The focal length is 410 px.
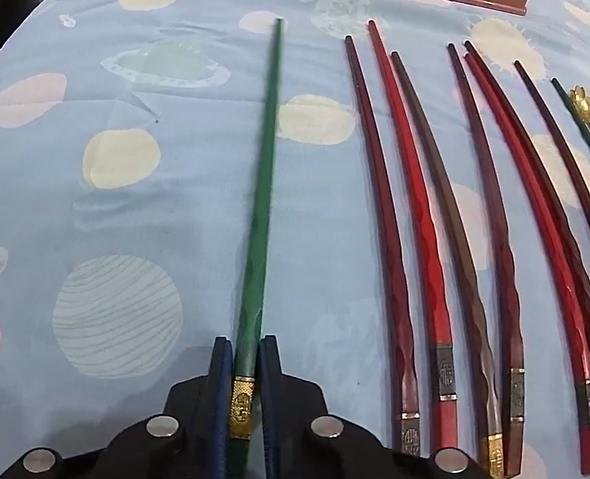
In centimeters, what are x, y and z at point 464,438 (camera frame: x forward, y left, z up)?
(11.9, -6.0, -6.7)

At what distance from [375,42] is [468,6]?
0.13 metres

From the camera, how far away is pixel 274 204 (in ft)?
0.51

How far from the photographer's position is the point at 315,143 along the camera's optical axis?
6.78 inches

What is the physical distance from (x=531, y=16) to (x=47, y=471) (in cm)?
42.0

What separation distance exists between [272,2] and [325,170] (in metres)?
0.14

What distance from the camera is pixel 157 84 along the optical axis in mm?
183

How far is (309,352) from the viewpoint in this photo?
0.424ft

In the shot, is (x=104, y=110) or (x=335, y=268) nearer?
(x=335, y=268)

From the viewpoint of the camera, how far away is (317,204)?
15.7 cm

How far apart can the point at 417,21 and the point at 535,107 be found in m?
0.10

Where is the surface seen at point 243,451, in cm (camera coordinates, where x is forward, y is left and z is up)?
(11.1, 1.4, -6.5)

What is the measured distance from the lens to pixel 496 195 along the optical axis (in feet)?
0.55

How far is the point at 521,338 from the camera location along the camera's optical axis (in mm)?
135

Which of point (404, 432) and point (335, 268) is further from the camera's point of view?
point (335, 268)

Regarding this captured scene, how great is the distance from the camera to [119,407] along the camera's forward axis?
4.42 inches

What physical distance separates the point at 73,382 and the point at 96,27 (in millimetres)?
213

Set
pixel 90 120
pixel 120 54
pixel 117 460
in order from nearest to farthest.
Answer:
pixel 117 460 < pixel 90 120 < pixel 120 54

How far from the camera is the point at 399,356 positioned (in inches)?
5.10

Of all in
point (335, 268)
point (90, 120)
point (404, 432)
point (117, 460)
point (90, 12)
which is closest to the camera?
point (117, 460)

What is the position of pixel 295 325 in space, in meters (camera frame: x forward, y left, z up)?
(0.133, -0.001, -0.029)

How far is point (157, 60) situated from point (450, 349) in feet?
0.64

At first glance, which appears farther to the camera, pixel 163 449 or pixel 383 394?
pixel 383 394
